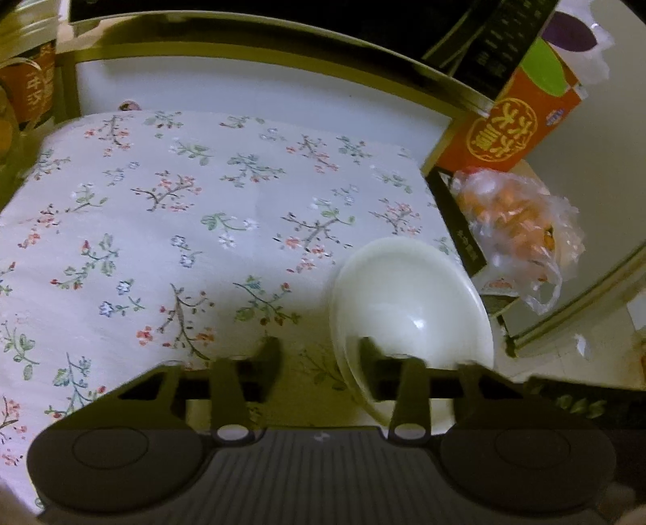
From the camera's viewpoint, the farther of the dark box near (456,225) and point (114,191) is the dark box near (456,225).
The range from the camera to the white bowl near (407,307) is 19.5cm.
From the viewpoint of this photo, point (405,220) is 27.3cm away.
